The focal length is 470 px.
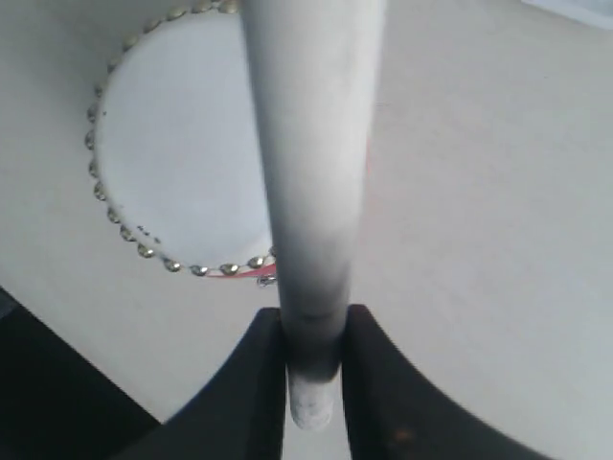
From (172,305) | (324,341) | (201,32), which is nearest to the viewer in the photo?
(324,341)

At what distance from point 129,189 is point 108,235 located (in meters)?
0.144

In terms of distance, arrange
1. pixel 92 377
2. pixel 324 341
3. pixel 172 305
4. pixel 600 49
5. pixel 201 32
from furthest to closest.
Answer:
pixel 92 377 → pixel 172 305 → pixel 600 49 → pixel 201 32 → pixel 324 341

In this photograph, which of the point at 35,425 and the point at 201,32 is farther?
the point at 35,425

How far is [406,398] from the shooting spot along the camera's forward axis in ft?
0.250

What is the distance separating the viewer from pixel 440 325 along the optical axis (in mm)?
296

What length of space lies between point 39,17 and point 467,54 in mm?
296

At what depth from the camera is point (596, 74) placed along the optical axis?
0.265 m

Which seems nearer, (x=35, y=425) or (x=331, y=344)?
(x=331, y=344)

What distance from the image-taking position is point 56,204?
35.1 cm

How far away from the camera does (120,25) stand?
0.328 m

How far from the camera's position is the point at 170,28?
206 millimetres

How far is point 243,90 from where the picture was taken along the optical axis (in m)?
0.200

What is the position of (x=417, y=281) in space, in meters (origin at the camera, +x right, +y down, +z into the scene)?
(0.070, 0.043, 0.297)

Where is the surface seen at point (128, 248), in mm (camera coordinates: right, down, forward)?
(-127, 26, 341)

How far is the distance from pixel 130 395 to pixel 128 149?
0.218 meters

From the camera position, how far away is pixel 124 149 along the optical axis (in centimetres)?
21.5

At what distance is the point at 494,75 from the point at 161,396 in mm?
310

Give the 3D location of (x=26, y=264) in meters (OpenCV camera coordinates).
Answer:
(-0.212, 0.040, 0.362)

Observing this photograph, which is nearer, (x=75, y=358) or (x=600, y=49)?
(x=600, y=49)

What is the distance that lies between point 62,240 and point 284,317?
0.995 ft

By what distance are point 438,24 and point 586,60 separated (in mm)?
84

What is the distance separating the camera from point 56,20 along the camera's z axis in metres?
0.339
